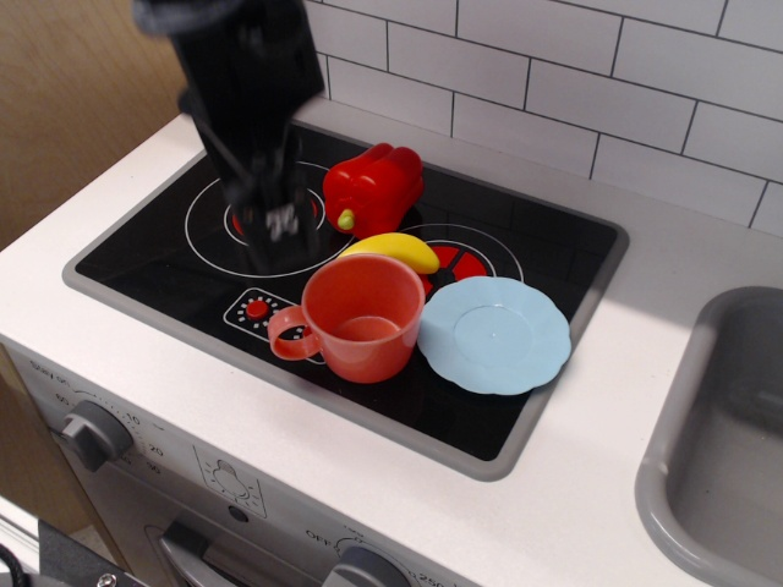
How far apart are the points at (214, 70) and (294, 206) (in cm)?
5.6
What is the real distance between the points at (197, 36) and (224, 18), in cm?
1.2
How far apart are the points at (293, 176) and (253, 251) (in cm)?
3.6
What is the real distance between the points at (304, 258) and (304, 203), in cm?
3.9
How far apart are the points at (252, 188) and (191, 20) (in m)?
0.06
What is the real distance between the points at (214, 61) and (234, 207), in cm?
5.1
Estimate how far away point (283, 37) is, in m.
0.26
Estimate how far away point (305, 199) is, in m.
0.28
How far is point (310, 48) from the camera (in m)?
0.27
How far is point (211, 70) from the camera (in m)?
0.26
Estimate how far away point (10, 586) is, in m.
0.26
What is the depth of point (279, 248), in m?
0.30
